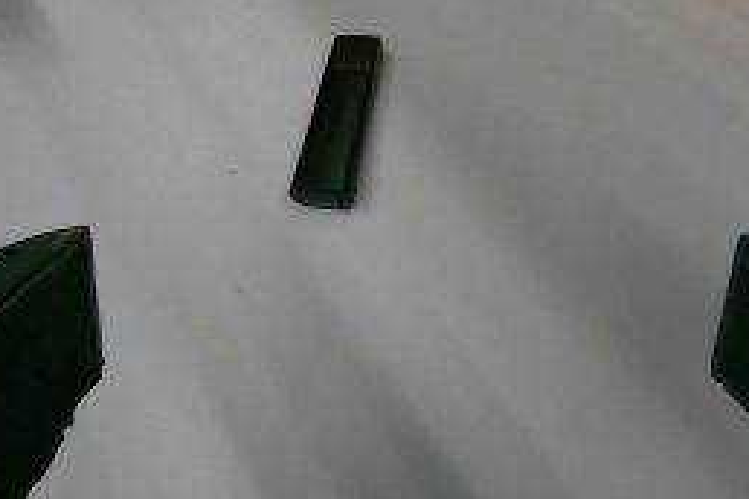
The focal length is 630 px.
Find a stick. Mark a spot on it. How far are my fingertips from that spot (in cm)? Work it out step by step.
Where the fingertips would meet: pixel (391, 236), depth ~ 11.2 cm
Stick: pixel (338, 120), depth ~ 18.7 cm
Ahead = object depth - fingertip depth = 18.7 - 11.2 = 7.5 cm
Right of the fingertips ~ -1.0 cm
Down from the fingertips ~ -3.0 cm
Total distance = sqrt(ahead**2 + right**2 + down**2) = sqrt(7.5**2 + (-1.0)**2 + (-3.0)**2) = 8.1 cm
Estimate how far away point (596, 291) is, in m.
0.16
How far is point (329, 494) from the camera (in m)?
0.14
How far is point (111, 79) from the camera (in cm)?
22.4
